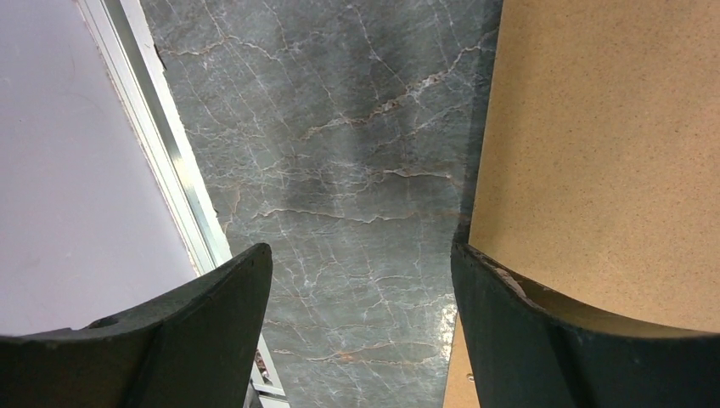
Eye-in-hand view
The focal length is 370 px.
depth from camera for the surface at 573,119 Around 112 mm.
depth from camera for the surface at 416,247 Around 156 mm.
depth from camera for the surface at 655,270 Around 133 mm.
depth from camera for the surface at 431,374 Around 198 mm.
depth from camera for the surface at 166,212 Around 254 mm.
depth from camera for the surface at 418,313 Around 176 mm.
